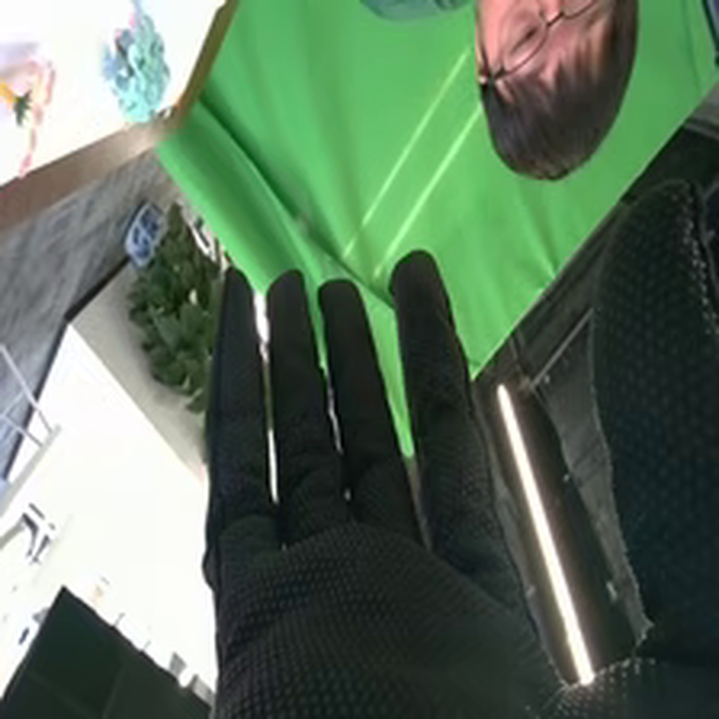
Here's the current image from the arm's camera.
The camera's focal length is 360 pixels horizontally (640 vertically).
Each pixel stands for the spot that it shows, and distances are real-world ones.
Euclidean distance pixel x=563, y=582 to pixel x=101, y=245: 303 cm
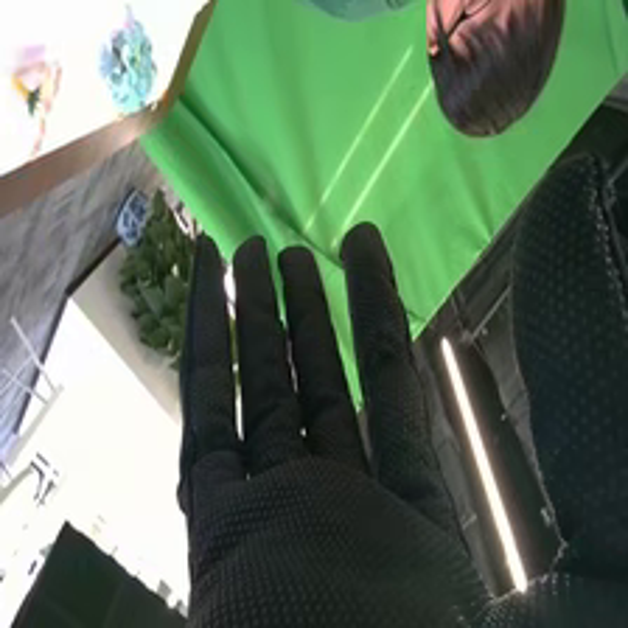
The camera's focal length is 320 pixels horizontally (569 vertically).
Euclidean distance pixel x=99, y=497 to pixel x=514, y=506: 352 cm
